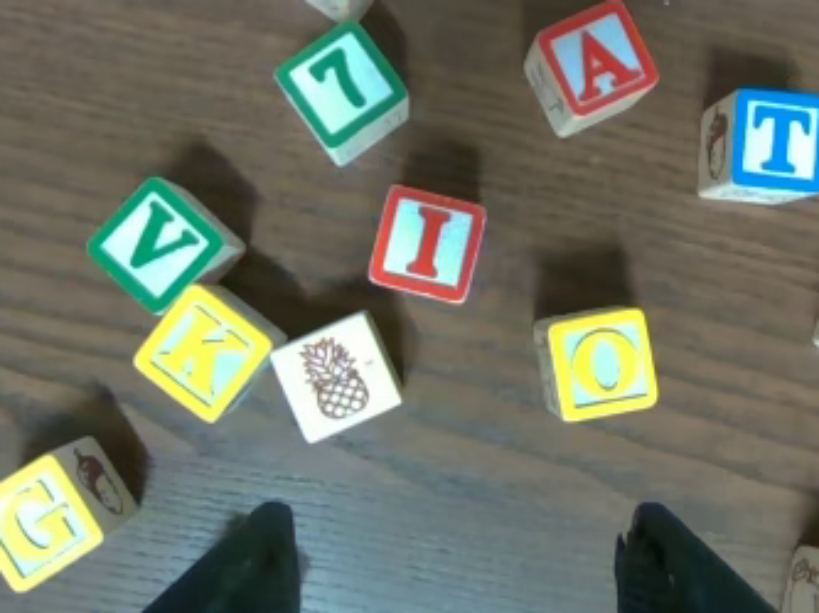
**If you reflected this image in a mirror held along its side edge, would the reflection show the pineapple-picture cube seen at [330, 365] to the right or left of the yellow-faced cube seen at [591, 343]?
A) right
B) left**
A

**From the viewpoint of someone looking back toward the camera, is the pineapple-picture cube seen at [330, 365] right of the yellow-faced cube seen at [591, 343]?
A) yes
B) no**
A

